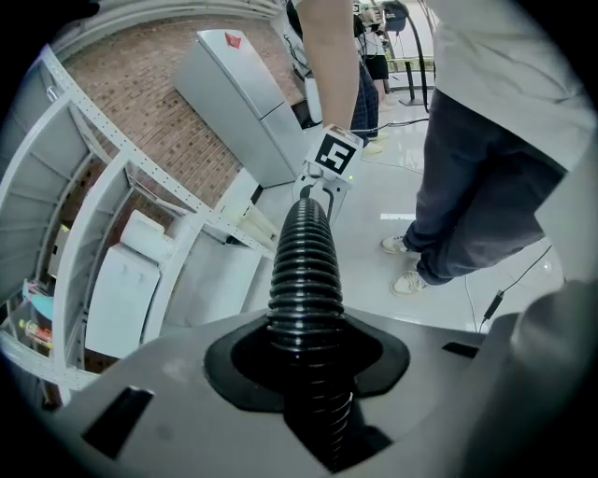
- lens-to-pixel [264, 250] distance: 91.4 cm
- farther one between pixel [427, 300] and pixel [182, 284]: pixel [182, 284]
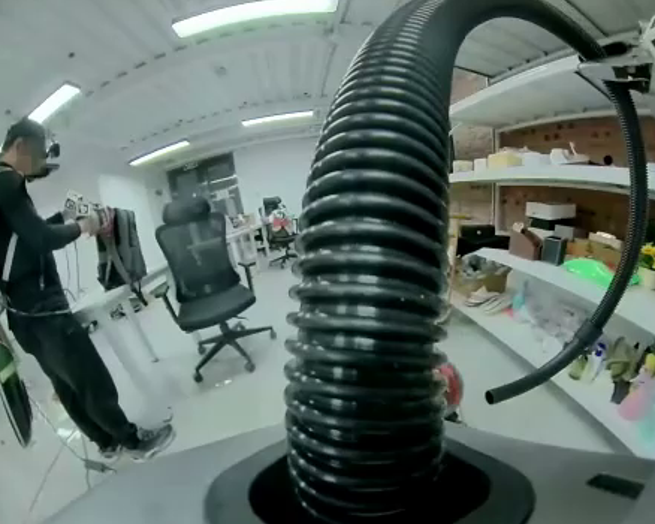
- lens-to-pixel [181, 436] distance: 89.4 cm
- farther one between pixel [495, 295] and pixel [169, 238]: pixel [169, 238]
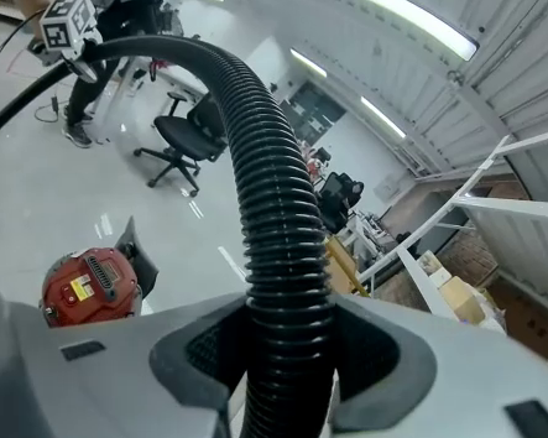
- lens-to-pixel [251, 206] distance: 8.4 cm
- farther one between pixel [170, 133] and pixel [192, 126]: pixel [192, 126]
